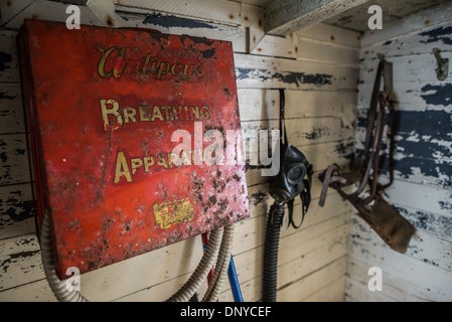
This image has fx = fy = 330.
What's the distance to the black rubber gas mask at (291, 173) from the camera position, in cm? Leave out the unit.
85.3
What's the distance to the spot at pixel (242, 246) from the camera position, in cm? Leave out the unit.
93.0
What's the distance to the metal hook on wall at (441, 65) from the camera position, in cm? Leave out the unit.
91.0
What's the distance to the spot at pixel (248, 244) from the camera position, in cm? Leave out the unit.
94.1
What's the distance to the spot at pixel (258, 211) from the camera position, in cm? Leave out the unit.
93.7
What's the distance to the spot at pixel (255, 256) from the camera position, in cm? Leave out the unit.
96.4
